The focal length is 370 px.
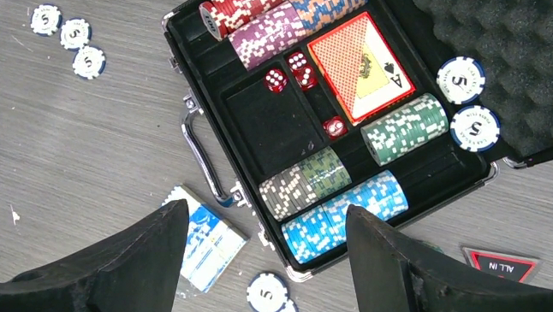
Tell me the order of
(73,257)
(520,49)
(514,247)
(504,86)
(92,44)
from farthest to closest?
(92,44), (514,247), (504,86), (520,49), (73,257)

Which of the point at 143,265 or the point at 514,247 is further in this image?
the point at 514,247

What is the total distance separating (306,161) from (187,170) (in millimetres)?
135

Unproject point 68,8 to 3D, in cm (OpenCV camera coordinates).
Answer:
(-24.7, -17.4, 43.9)

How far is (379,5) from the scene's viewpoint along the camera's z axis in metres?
0.349

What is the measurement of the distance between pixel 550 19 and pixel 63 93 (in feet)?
1.516

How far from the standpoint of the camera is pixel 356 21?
1.181 feet

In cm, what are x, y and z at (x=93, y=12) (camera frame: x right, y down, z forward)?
(-21.4, -16.8, 43.4)

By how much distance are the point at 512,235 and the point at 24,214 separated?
51.1cm

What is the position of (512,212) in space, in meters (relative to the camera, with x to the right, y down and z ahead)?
(0.221, 0.053, 0.345)

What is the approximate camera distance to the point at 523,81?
28.4cm

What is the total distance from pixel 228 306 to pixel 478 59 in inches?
12.71

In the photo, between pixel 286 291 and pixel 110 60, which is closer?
pixel 286 291

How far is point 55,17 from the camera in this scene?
0.437 meters

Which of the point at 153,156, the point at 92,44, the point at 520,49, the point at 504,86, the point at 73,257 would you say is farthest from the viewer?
the point at 92,44

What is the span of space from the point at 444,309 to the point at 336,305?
1.030 ft

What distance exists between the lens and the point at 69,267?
0.262 ft

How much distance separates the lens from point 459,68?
0.318 metres

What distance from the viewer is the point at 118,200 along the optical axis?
0.398 meters

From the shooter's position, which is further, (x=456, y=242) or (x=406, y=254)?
(x=456, y=242)

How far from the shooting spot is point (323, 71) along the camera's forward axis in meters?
0.358

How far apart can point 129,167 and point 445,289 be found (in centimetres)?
38.6

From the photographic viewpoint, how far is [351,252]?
0.137 meters
